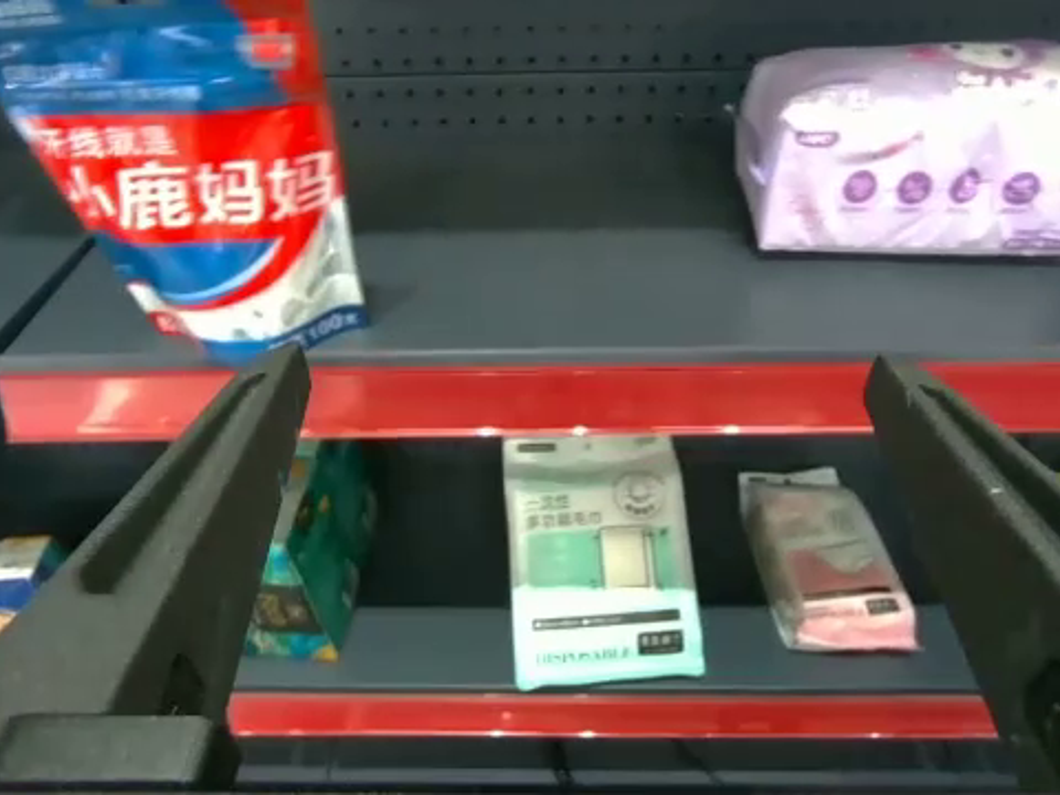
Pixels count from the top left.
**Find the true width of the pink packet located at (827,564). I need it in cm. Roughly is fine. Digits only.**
13

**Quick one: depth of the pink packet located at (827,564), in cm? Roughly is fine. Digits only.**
74

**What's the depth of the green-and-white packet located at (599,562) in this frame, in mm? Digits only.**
715

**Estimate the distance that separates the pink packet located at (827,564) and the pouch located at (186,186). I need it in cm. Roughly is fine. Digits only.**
66

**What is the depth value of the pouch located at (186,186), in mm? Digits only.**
351

